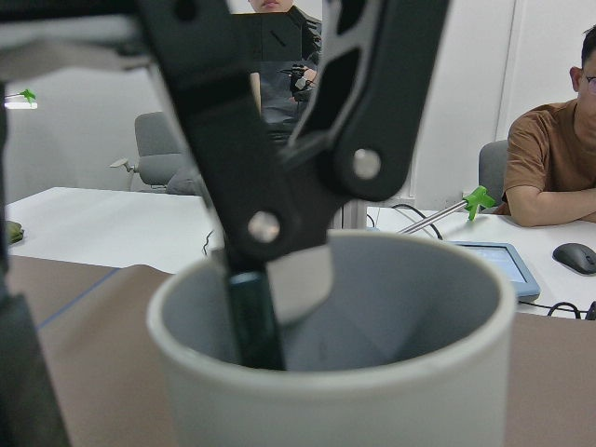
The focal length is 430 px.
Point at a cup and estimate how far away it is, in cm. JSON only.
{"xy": [426, 391], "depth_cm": 7.7}
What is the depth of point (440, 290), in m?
0.129
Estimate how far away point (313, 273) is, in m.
0.098
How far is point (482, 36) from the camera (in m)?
2.147
